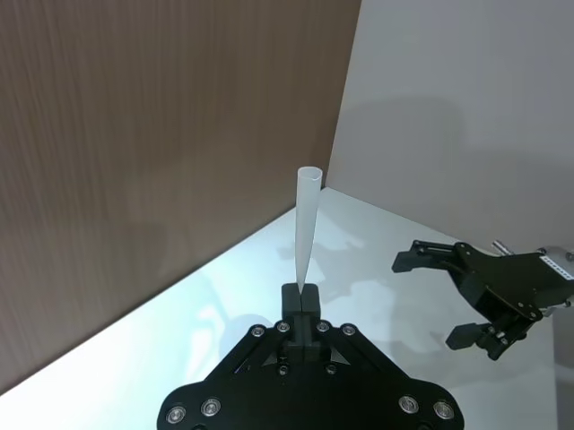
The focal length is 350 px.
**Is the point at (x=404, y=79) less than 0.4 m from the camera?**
no

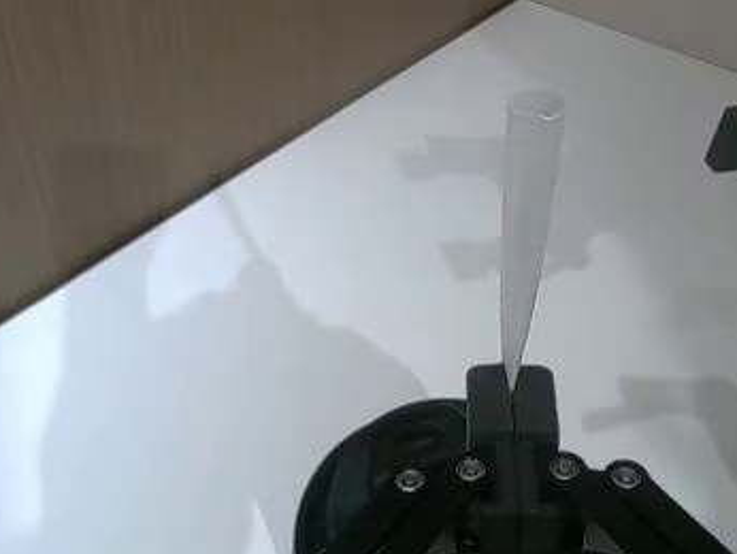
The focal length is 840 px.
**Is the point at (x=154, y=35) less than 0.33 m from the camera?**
no

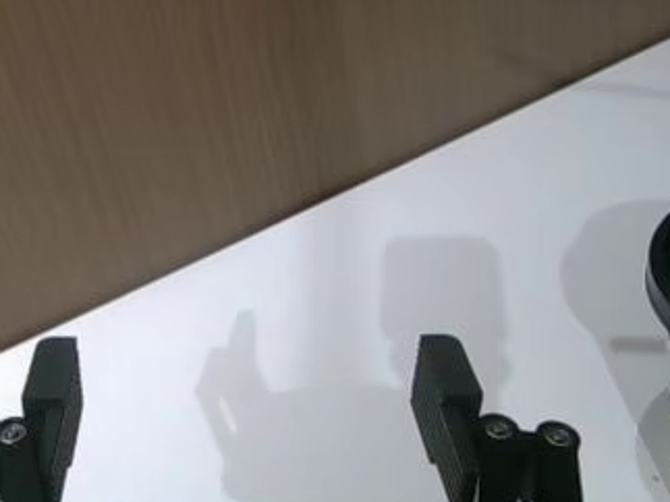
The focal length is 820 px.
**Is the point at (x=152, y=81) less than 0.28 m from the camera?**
no

